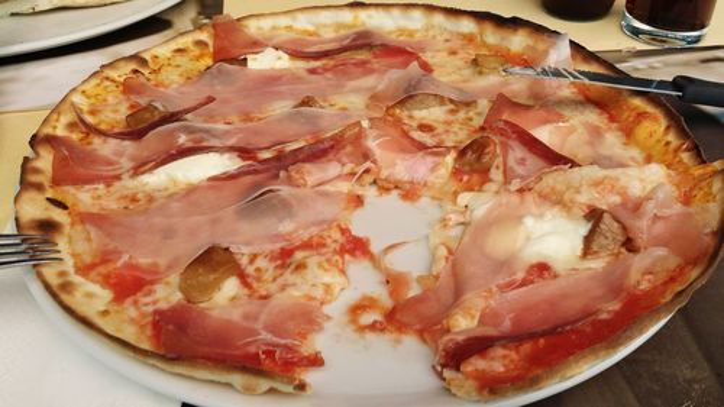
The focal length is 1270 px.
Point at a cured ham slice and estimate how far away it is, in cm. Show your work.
Position in the image: (186, 145)
Endpoints: (55, 165), (359, 116)
Span in pixels = sqrt((359 - 55)**2 + (165 - 116)**2) = 308 px
Real span ~ 14.5 cm
Distance = focal length * real span / span in pixels = 1270 * 14.5 / 308 = 59.8 cm
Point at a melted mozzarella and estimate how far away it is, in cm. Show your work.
Position in the image: (191, 168)
Endpoints: (135, 180), (241, 160)
Span in pixels = sqrt((241 - 135)**2 + (180 - 160)**2) = 108 px
Real span ~ 5.0 cm
Distance = focal length * real span / span in pixels = 1270 * 5.0 / 108 = 58.8 cm
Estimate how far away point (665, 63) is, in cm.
72.5
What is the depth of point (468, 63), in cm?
68.3
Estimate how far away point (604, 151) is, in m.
0.600
